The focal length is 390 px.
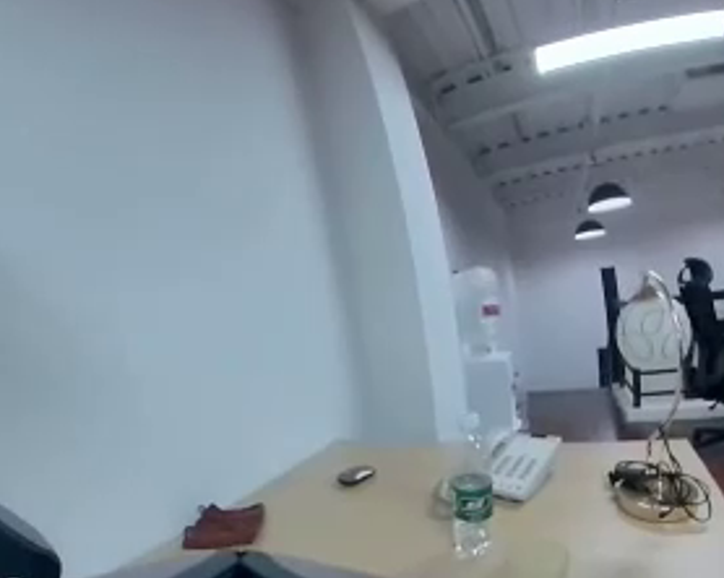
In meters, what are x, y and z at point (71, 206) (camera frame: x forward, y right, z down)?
(0.622, -0.538, -0.183)

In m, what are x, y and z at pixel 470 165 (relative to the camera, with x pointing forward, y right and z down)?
(4.890, 1.316, -1.483)

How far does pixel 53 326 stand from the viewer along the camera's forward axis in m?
0.542

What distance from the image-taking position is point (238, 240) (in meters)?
1.035

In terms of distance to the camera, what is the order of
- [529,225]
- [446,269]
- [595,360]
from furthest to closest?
[529,225]
[595,360]
[446,269]

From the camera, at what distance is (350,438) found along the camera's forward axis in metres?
1.355

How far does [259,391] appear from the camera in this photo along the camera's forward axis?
0.985 metres

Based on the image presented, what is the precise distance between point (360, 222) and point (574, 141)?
14.214 ft

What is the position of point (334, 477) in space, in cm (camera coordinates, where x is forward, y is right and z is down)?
(94.4, -5.3, 48.4)

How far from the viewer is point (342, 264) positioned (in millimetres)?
1541

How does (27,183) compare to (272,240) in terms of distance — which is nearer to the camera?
(27,183)

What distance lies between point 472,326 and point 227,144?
1.561 metres

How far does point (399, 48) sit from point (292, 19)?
4.353 feet

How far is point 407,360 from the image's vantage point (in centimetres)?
150.0

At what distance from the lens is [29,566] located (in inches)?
5.59

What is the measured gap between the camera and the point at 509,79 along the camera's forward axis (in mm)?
3328

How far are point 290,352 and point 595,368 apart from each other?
5.360m

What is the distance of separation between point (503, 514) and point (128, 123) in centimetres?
114.0

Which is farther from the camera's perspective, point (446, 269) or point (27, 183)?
point (446, 269)

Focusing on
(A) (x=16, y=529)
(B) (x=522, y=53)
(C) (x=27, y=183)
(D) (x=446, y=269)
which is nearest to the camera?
(A) (x=16, y=529)

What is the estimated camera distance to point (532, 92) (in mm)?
3279

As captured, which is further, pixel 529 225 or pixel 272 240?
pixel 529 225

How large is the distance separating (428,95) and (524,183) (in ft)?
9.351
